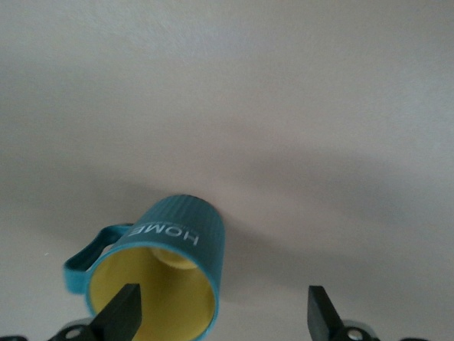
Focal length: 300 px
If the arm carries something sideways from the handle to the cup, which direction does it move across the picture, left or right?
right
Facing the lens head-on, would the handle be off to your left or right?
right
